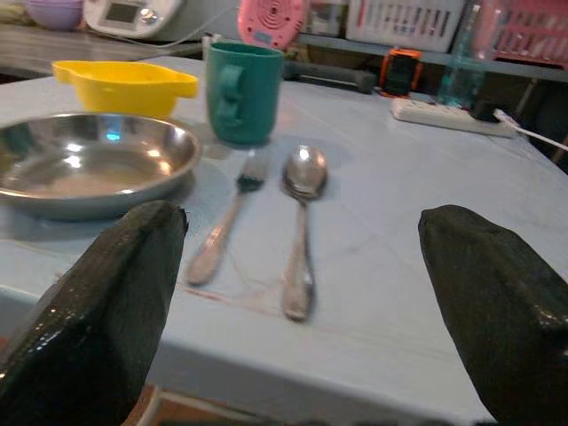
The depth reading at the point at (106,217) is 238 mm.
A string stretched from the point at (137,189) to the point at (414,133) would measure 418 mm.
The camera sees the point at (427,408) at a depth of 153 mm.
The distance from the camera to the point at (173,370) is 172 mm.
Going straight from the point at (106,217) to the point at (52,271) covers 50 mm.
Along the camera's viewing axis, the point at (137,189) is 226 mm out.
